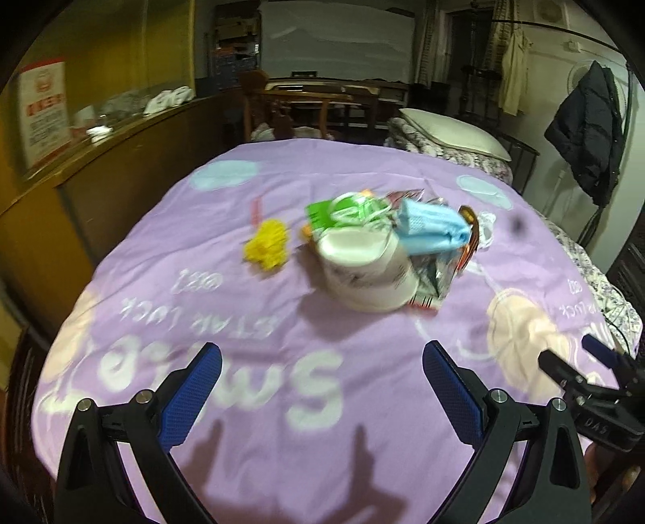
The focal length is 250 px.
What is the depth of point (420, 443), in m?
0.147
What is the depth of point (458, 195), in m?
0.444
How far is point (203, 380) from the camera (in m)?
0.087
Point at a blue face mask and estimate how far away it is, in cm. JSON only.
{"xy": [431, 227], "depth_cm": 18.5}
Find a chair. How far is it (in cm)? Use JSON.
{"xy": [323, 118], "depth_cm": 93.6}
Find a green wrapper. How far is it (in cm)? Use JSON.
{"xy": [322, 212], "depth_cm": 24.2}
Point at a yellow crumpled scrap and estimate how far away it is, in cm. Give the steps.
Pixel: (268, 248)
Endpoints: (254, 234), (287, 258)
Apparent size = sqrt((287 - 254)^2 + (258 - 234)^2) = 41 px
True size: about 4.4 cm
Distance from the camera = focal length * true size / apparent size = 250 * 4.4 / 41 = 26.8 cm
